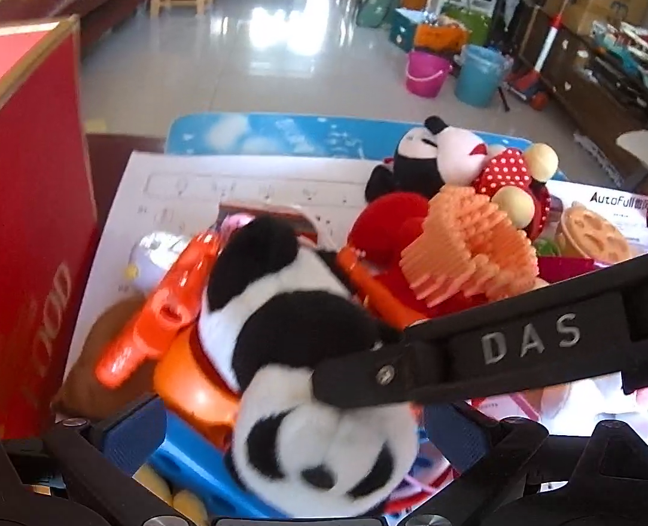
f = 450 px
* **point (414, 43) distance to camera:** 84.7 in
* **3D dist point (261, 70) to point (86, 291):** 67.1 in
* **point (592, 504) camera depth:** 2.3 in
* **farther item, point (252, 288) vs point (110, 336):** Point (110, 336)
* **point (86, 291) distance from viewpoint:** 13.0 in
